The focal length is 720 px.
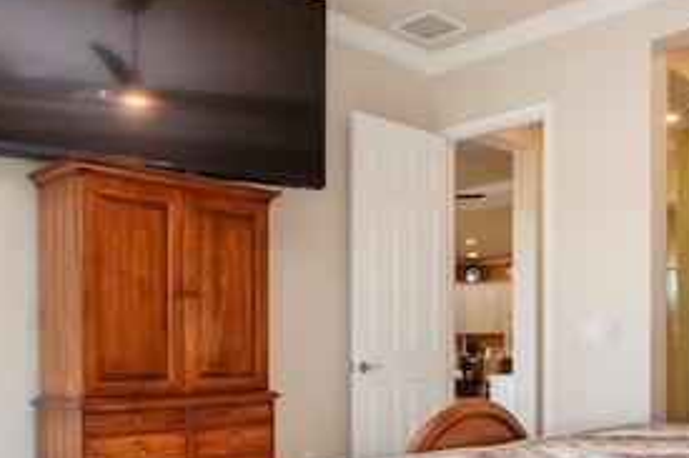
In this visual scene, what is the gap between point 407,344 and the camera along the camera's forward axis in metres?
4.33

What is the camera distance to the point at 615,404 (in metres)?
3.48

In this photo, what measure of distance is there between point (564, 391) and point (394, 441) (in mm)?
1074

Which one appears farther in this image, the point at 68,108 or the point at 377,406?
the point at 377,406

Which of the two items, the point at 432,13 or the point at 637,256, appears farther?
the point at 432,13

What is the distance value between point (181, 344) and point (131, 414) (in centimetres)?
36

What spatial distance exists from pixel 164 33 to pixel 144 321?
1293 millimetres

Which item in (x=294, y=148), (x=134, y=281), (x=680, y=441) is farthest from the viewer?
(x=294, y=148)

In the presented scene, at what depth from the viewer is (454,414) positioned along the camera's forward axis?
6.84 feet

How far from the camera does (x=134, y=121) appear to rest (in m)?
3.37

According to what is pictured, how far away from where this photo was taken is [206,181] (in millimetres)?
3329

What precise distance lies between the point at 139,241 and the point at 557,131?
2.29 m

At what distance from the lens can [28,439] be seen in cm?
321

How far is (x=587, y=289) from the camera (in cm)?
373

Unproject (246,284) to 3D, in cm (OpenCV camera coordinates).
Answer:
(-43, 27, 342)

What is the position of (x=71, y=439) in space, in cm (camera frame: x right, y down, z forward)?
(-103, 83, 288)

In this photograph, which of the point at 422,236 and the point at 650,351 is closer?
the point at 650,351

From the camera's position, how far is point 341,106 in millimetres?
4432

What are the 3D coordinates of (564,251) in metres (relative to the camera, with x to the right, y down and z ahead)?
(1.23, 0.13, 3.87)

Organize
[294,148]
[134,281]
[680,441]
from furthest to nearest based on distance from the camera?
[294,148] → [134,281] → [680,441]

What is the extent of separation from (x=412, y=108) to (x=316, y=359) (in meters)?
1.74

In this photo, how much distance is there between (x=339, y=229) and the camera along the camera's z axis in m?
4.37

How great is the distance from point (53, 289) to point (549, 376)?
2465mm
